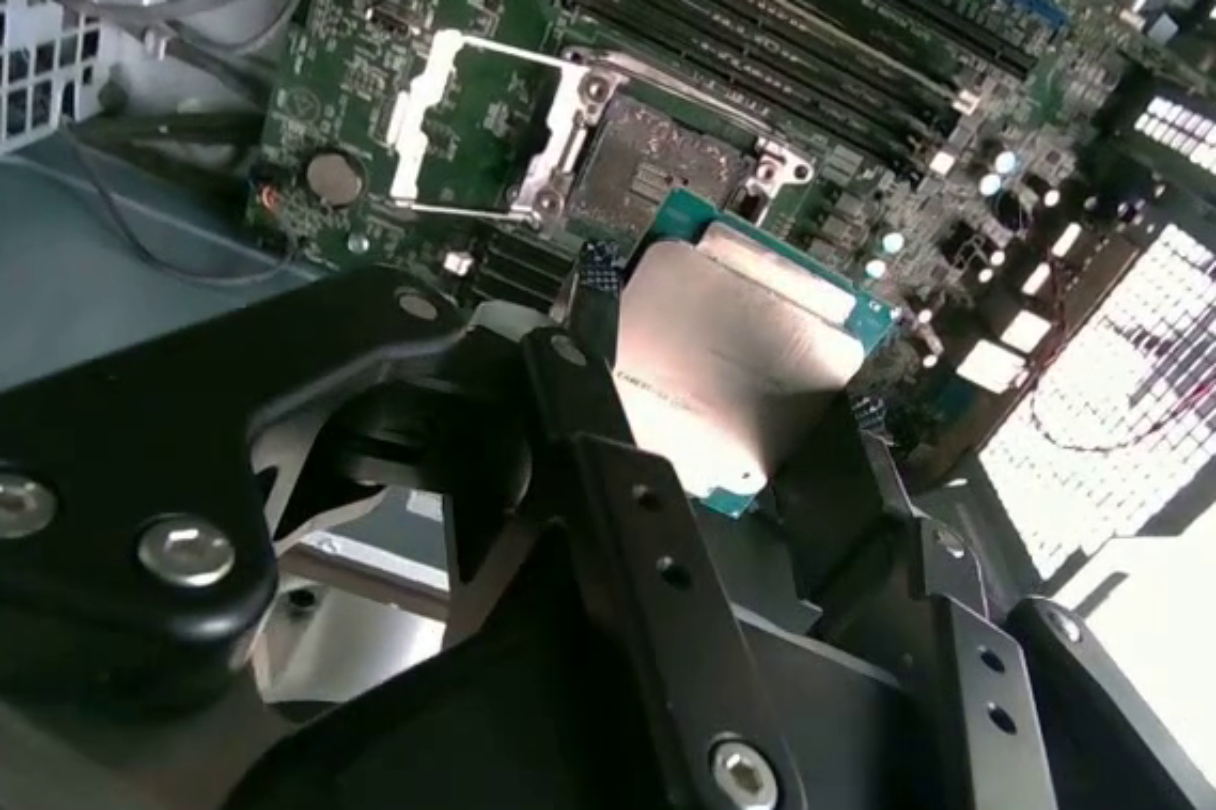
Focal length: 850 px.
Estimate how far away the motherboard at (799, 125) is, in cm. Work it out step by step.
True span ≈ 31.0 cm
Edge pixels: (268, 125), (1097, 125)
Span in pixels = 1097 - 268 = 829 px
Distance = focal length * true span / span in pixels = 850 * 31.0 / 829 = 31.8 cm
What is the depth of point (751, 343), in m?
0.142
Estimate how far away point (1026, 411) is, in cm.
33.2
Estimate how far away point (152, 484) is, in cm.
6.7
